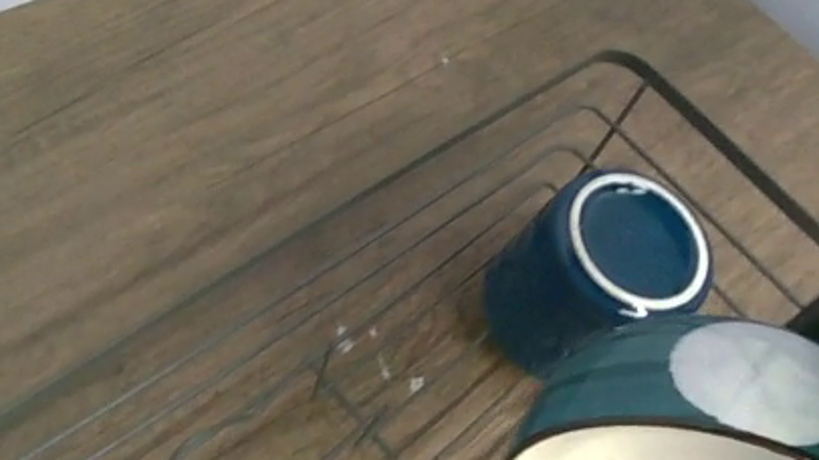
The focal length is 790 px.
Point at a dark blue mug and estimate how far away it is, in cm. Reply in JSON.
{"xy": [614, 253], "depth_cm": 35.9}
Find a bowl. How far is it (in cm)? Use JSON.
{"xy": [666, 416], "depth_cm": 18.2}
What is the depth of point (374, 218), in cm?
46.6
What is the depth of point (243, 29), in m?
0.52
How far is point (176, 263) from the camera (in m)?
0.42
